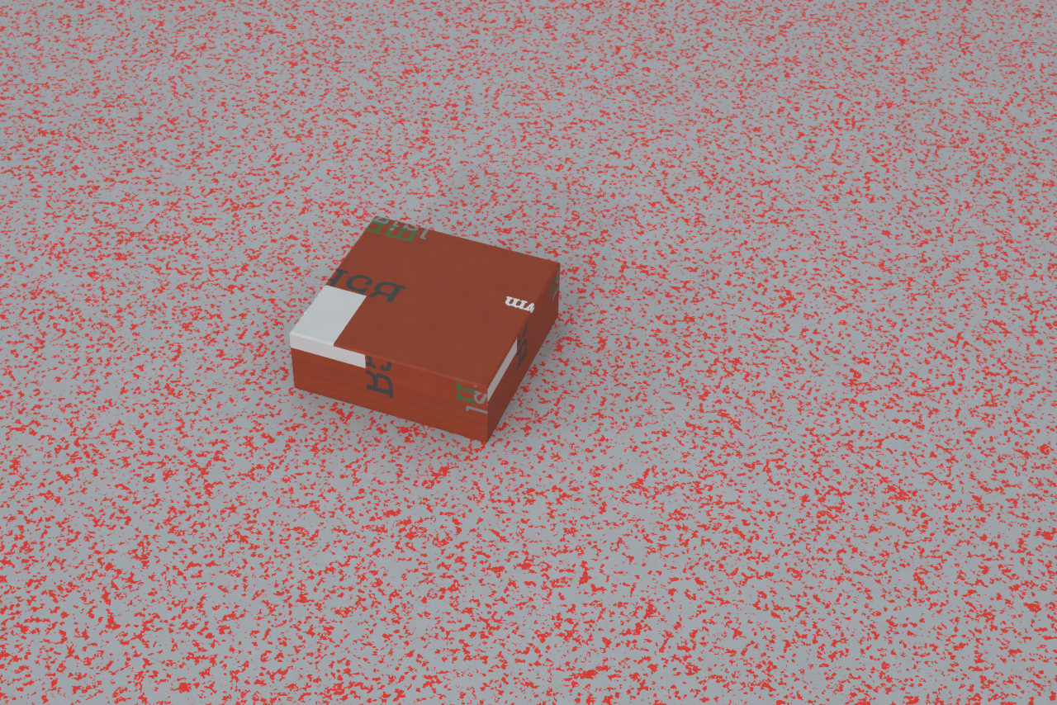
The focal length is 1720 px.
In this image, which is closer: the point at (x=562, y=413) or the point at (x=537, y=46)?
The point at (x=562, y=413).

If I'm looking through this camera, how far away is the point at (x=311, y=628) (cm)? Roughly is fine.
Around 57 centimetres.

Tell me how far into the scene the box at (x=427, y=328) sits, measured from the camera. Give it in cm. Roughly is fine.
Around 63 centimetres.

